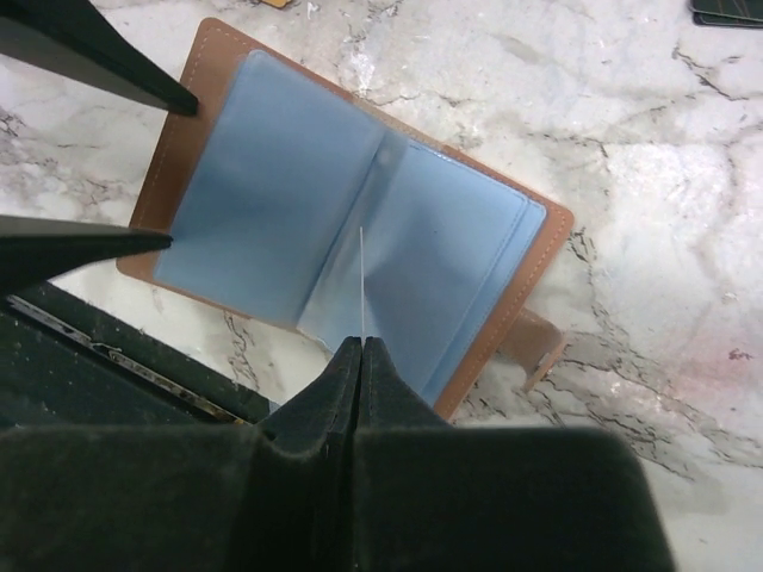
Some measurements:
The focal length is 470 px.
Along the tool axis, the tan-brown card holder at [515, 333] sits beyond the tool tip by 0.028 meters.
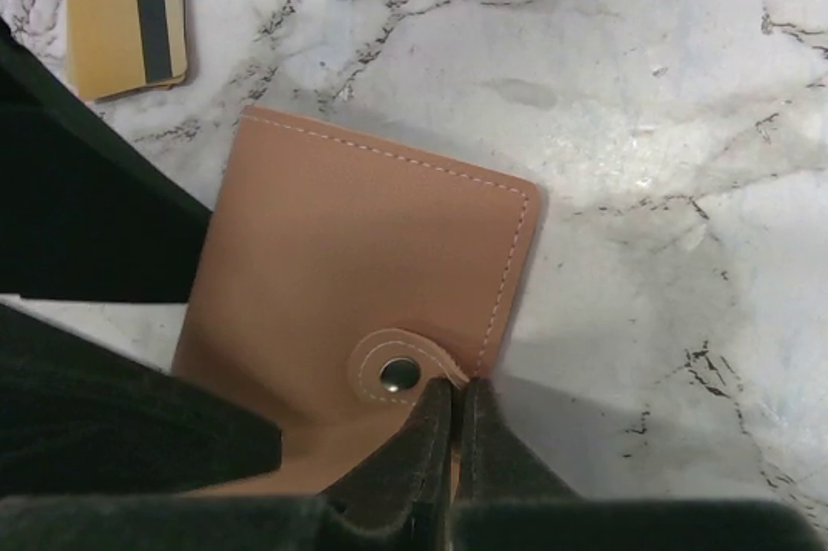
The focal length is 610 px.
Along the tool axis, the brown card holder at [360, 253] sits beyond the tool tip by 0.024 meters.
